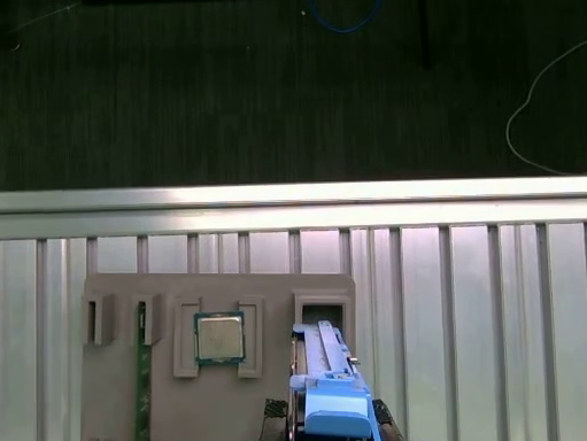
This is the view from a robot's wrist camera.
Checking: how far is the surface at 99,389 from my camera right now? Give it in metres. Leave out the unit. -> 0.341
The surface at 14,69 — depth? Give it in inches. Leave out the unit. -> 46.3
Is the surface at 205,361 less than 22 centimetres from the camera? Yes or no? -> no
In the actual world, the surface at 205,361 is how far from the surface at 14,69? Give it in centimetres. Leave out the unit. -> 117.8
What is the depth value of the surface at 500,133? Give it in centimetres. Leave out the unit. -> 118.3
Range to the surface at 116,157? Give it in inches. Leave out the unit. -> 45.6
